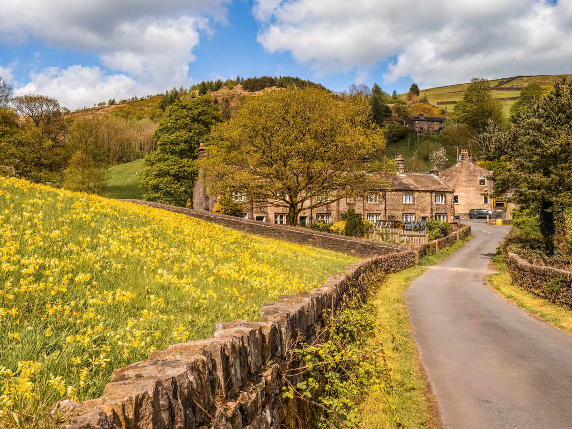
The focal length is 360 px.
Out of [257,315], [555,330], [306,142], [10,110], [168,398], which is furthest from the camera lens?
[10,110]

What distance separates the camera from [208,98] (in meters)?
57.7

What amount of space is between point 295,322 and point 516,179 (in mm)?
28506

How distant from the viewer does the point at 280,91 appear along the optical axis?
31074mm

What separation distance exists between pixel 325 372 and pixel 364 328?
4.39 meters

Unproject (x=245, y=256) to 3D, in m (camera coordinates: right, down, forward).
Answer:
(-1.19, 1.21, 10.54)

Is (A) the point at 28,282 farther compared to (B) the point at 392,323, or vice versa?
(B) the point at 392,323

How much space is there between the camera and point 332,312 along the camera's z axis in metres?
7.36

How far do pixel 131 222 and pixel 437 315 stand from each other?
10.9 meters

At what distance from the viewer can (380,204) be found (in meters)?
52.3

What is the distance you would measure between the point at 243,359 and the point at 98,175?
52.6 metres

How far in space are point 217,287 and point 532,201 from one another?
2884cm

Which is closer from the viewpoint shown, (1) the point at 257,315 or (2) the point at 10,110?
(1) the point at 257,315

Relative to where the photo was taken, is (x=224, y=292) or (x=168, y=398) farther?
(x=224, y=292)

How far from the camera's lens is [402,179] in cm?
5545

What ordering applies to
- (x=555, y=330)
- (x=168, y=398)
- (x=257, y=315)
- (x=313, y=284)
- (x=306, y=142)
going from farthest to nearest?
(x=306, y=142) → (x=555, y=330) → (x=313, y=284) → (x=257, y=315) → (x=168, y=398)

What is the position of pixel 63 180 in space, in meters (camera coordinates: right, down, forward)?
(-29.27, -4.41, 47.13)

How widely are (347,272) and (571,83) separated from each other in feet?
103

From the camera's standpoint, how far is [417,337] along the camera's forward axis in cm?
1064

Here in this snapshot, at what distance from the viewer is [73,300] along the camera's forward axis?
4.37 metres

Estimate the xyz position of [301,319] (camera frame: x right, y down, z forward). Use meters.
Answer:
(0.22, 1.53, 5.29)

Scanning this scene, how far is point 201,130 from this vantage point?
5433 cm

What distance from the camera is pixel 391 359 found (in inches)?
341
